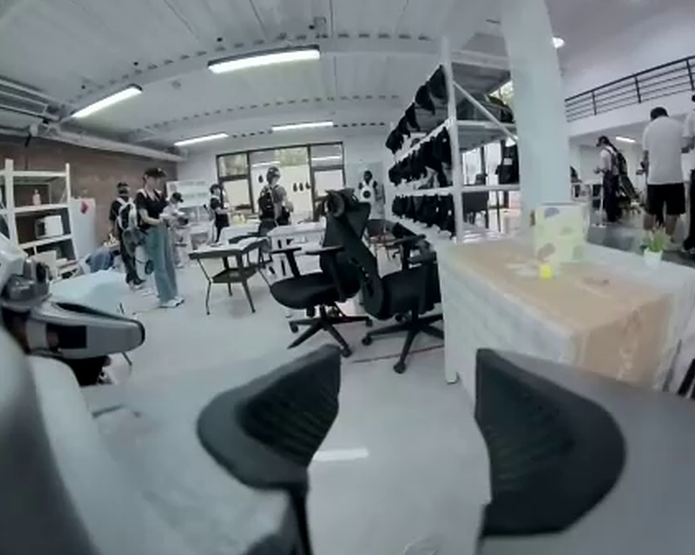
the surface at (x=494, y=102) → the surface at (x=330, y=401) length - 73.0 inches
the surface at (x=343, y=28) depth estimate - 72.7 inches
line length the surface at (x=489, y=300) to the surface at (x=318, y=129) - 188.8 inches
